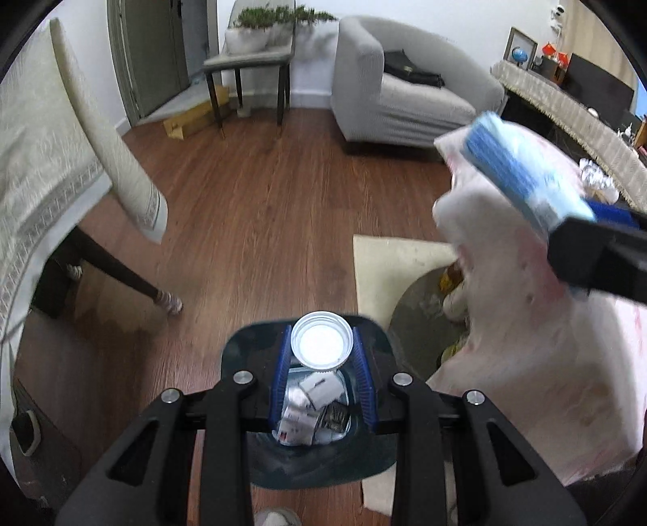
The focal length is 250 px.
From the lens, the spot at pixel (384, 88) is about 72.5 cm away.
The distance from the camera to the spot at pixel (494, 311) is 16.6 cm.
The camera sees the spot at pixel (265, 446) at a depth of 42.1 cm.
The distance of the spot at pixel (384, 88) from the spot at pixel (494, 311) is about 89.9 cm.
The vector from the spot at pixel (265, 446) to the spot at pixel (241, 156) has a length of 107.6 cm.
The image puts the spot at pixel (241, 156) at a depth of 99.2 cm.
